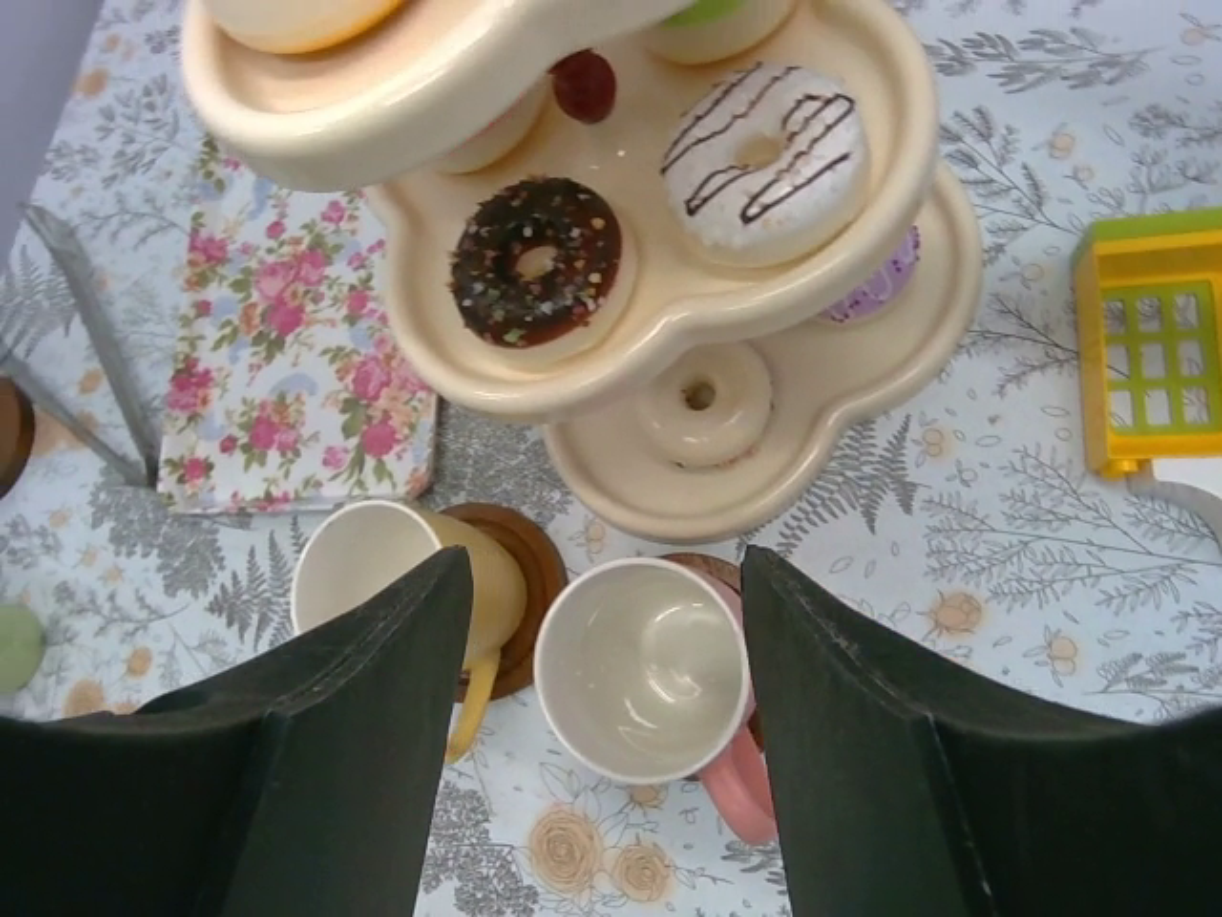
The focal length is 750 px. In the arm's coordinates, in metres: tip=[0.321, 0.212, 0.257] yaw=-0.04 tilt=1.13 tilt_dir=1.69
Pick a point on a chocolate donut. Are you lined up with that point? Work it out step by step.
Chocolate donut: pixel (537, 260)
Spot straight below the gripper: (730, 597)
Offset right in the picture ≈ -0.056 m
Offset up in the picture ≈ 0.118 m
Picture right, in the arm's axes = (cos(yaw), sin(yaw)) = (cos(-0.04), sin(-0.04)) = (0.999, -0.040)
Picture up, in the arm's axes = (-sin(yaw), cos(yaw)) = (0.040, 0.999)
Move = offset right · picture right + offset up · picture up = -0.056 · (0.999, -0.040) + 0.118 · (0.040, 0.999) = (-0.051, 0.120) m
Goal = tip + move = (0.321, 0.212) + (-0.051, 0.120) = (0.270, 0.332) m
Distance to move = √((-0.051)² + 0.120²) = 0.130 m
Lined up (within 0.02 m)? 0.130 ≥ 0.02, so no
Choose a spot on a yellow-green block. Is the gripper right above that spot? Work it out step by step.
Yellow-green block: pixel (1156, 344)
Spot straight below the gripper: (730, 597)
Offset right in the picture ≈ 0.179 m
Offset up in the picture ≈ 0.114 m
Picture right, in the arm's axes = (cos(yaw), sin(yaw)) = (cos(-0.04), sin(-0.04)) = (0.999, -0.040)
Picture up, in the arm's axes = (-sin(yaw), cos(yaw)) = (0.040, 0.999)
Move = offset right · picture right + offset up · picture up = 0.179 · (0.999, -0.040) + 0.114 · (0.040, 0.999) = (0.183, 0.107) m
Goal = tip + move = (0.321, 0.212) + (0.183, 0.107) = (0.504, 0.319) m
Distance to move = √(0.183² + 0.107²) = 0.212 m
Lined up (within 0.02 m)? 0.212 ≥ 0.02, so no
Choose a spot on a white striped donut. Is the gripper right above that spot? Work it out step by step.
White striped donut: pixel (764, 165)
Spot straight below the gripper: (730, 597)
Offset right in the picture ≈ 0.027 m
Offset up in the picture ≈ 0.134 m
Picture right, in the arm's axes = (cos(yaw), sin(yaw)) = (cos(-0.04), sin(-0.04)) = (0.999, -0.040)
Picture up, in the arm's axes = (-sin(yaw), cos(yaw)) = (0.040, 0.999)
Move = offset right · picture right + offset up · picture up = 0.027 · (0.999, -0.040) + 0.134 · (0.040, 0.999) = (0.032, 0.133) m
Goal = tip + move = (0.321, 0.212) + (0.032, 0.133) = (0.353, 0.345) m
Distance to move = √(0.032² + 0.133²) = 0.137 m
Lined up (within 0.02 m)? 0.137 ≥ 0.02, so no
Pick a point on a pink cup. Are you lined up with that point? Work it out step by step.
Pink cup: pixel (646, 669)
Spot straight below the gripper: (730, 597)
Offset right in the picture ≈ -0.063 m
Offset up in the picture ≈ -0.030 m
Picture right, in the arm's axes = (cos(yaw), sin(yaw)) = (cos(-0.04), sin(-0.04)) = (0.999, -0.040)
Picture up, in the arm's axes = (-sin(yaw), cos(yaw)) = (0.040, 0.999)
Move = offset right · picture right + offset up · picture up = -0.063 · (0.999, -0.040) + (-0.030) · (0.040, 0.999) = (-0.064, -0.027) m
Goal = tip + move = (0.321, 0.212) + (-0.064, -0.027) = (0.257, 0.185) m
Distance to move = √((-0.064)² + (-0.027)²) = 0.069 m
Lined up (within 0.02 m)? 0.069 ≥ 0.02, so no
